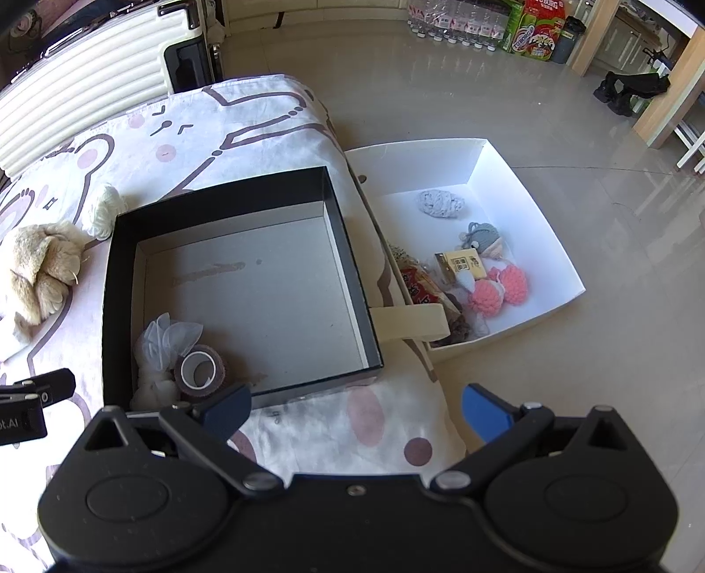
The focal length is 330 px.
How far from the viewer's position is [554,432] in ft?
0.242

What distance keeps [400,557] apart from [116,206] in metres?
0.350

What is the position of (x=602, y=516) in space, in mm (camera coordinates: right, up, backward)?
(42, -37, -36)

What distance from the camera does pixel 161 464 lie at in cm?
5.3

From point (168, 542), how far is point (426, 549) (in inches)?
1.59

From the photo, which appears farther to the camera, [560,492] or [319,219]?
[319,219]

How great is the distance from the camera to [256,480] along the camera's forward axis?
54 millimetres

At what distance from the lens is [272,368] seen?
23.4cm

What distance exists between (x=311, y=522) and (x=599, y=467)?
0.194 feet

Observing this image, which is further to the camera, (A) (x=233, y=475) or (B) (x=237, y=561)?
(A) (x=233, y=475)

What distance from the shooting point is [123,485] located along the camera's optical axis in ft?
0.144

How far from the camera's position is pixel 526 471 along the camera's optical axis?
5.3 cm

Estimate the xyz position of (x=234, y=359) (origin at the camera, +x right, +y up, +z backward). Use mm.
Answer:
(-96, -41, -231)

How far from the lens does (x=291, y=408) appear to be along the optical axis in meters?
0.219

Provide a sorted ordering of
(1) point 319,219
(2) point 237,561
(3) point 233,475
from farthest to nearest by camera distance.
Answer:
1. (1) point 319,219
2. (3) point 233,475
3. (2) point 237,561

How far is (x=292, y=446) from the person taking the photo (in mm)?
210

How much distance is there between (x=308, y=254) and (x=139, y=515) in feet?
0.811
